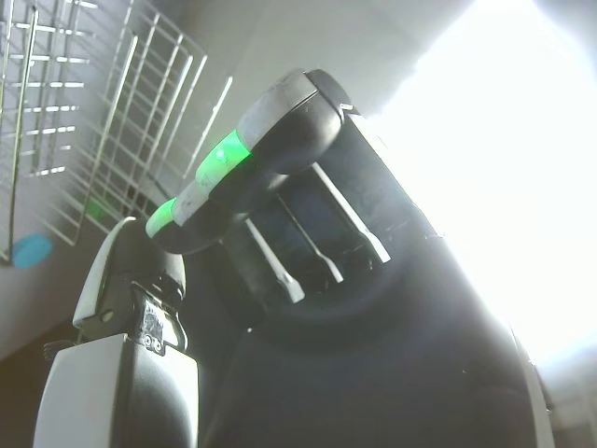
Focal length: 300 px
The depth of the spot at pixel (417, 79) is 38.4 centimeters.
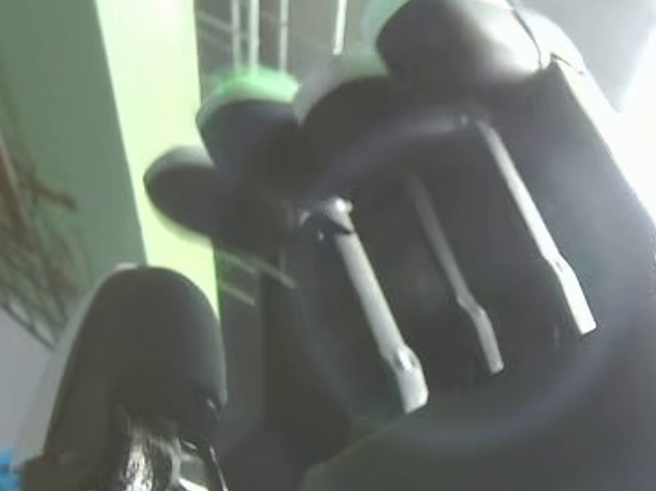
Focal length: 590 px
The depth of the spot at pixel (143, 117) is 20.4 centimeters.
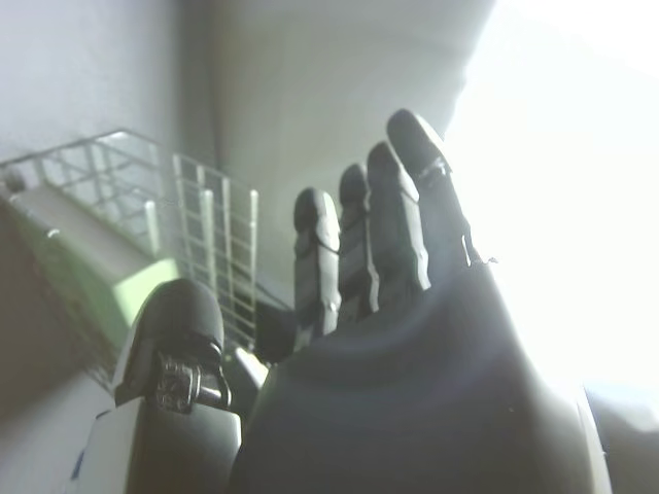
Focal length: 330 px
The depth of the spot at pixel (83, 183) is 29.6 centimeters.
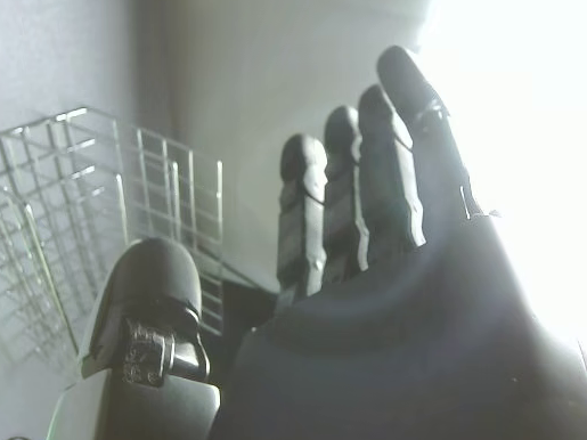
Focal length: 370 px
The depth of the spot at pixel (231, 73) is 45.2 centimeters.
